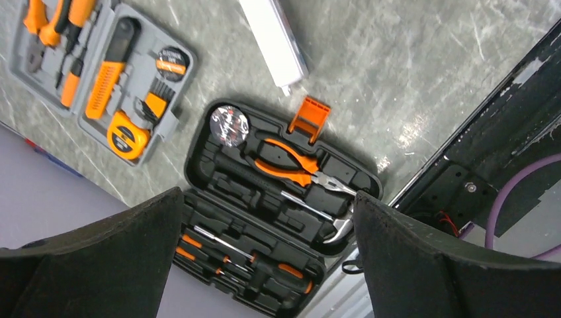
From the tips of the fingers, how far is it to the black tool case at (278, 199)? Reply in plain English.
Distance from the claw tips to the black tool case at (278, 199) is estimated at 267mm.
